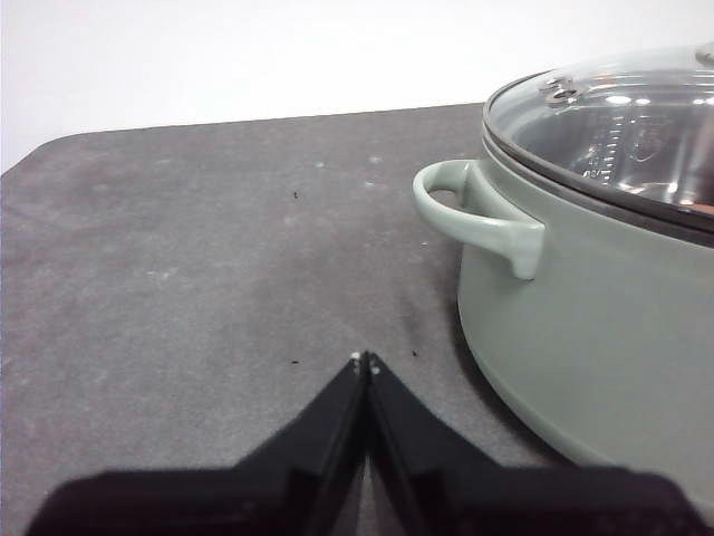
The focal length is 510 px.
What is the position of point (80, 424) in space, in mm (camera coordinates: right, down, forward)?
(-156, 86, 279)

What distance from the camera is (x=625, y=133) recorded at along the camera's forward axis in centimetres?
31.9

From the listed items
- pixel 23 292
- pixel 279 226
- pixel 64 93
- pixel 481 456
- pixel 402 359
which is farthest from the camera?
pixel 64 93

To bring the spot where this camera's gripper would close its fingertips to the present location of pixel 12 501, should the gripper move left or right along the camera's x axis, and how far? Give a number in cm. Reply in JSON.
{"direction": "left", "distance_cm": 16.9}

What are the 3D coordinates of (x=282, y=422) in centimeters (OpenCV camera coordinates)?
(-4.5, 8.3, 27.5)

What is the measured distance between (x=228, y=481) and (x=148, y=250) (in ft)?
1.370

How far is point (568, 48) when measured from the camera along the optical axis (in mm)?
750

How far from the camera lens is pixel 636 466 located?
201 millimetres

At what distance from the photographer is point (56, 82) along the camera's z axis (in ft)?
2.281

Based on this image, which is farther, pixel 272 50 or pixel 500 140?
pixel 272 50

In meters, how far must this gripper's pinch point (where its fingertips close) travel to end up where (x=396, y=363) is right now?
0.179

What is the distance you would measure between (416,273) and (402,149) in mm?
266

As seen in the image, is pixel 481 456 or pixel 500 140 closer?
pixel 481 456

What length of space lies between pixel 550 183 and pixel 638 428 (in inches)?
3.89

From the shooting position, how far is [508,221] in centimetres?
20.4

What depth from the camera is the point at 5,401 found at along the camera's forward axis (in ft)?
0.967

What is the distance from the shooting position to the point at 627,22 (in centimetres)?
73.9

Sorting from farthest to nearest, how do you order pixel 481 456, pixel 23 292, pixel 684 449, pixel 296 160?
pixel 296 160, pixel 23 292, pixel 684 449, pixel 481 456

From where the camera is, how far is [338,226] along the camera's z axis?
1.499 ft

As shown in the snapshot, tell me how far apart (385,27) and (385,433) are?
2.355ft

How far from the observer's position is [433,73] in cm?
74.9

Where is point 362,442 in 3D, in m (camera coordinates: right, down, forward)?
(-0.001, 0.039, 0.115)

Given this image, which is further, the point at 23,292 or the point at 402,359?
the point at 23,292

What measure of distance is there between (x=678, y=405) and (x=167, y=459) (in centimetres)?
23.0

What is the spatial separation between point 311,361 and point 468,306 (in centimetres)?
10.4

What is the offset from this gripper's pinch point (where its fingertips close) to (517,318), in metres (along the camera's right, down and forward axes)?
(0.068, -0.004, 0.095)

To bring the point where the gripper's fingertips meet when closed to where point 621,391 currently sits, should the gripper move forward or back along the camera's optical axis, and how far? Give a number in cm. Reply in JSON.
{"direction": "forward", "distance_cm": 6.1}
